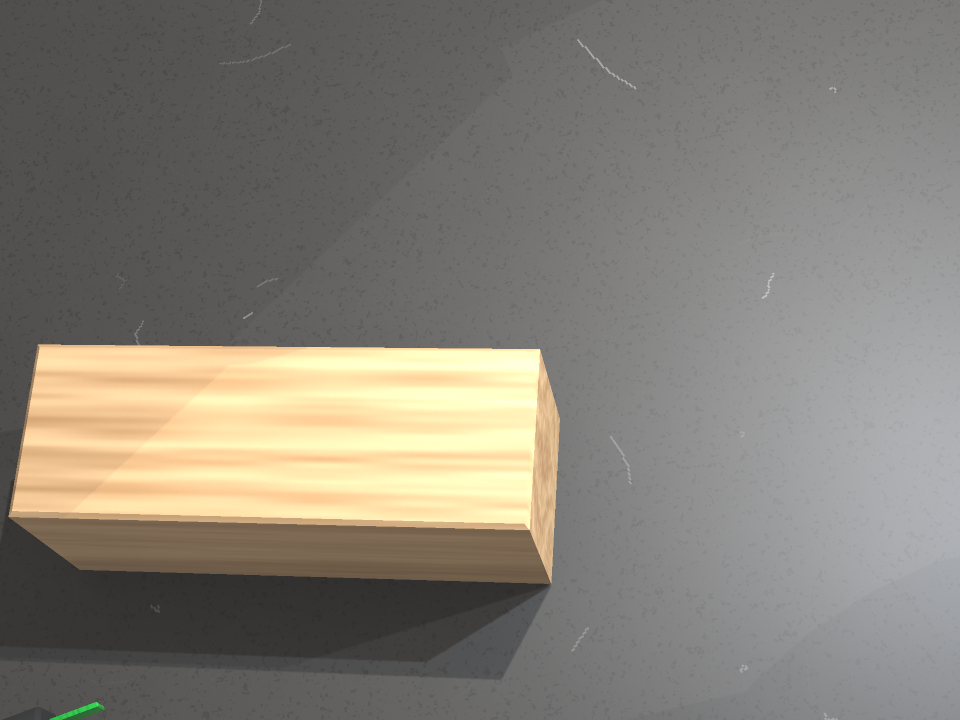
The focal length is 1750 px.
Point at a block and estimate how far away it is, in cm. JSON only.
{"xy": [292, 461], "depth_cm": 50.9}
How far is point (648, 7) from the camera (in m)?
0.62
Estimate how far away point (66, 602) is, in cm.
57.1
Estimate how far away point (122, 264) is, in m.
0.61
